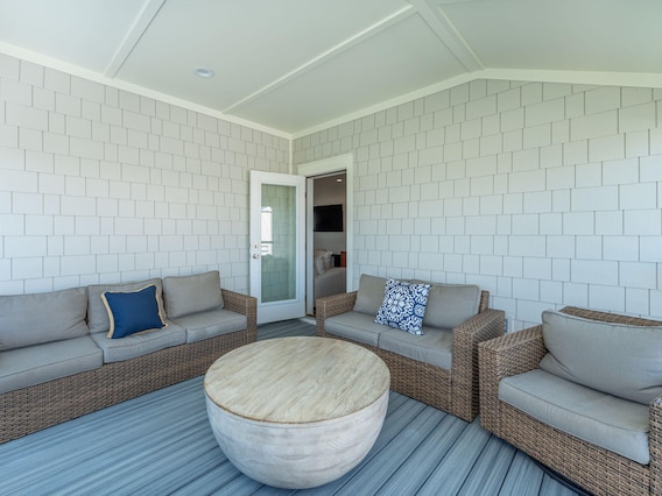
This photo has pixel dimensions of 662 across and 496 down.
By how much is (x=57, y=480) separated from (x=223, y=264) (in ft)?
8.61

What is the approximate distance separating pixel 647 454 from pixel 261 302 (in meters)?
3.78

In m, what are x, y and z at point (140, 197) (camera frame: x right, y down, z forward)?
(-2.03, -0.54, 3.32)

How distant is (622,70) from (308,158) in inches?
130

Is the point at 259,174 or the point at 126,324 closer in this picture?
the point at 126,324

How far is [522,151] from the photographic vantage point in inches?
112

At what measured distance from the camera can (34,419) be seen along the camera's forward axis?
2030mm

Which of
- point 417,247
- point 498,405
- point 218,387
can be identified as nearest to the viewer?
point 218,387

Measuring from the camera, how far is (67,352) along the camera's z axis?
2.24m

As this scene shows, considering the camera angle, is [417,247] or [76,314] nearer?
[76,314]

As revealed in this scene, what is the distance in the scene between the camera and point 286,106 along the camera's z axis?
12.5 ft

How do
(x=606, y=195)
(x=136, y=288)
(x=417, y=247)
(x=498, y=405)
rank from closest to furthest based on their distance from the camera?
(x=498, y=405), (x=606, y=195), (x=136, y=288), (x=417, y=247)

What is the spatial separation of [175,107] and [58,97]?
1069 millimetres

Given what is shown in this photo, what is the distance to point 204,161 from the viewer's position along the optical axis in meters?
3.86

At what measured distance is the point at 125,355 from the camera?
2427 millimetres

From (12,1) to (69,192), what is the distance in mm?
1426

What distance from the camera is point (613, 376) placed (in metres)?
1.79

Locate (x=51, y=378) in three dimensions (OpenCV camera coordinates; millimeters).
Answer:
(-1886, 884, 2086)

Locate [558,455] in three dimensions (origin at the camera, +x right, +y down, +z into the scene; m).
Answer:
(1.19, 1.09, 1.75)

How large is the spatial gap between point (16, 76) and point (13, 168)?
2.53ft

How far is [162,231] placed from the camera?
350cm

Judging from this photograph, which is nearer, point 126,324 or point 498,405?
point 498,405

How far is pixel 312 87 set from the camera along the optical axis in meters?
3.34
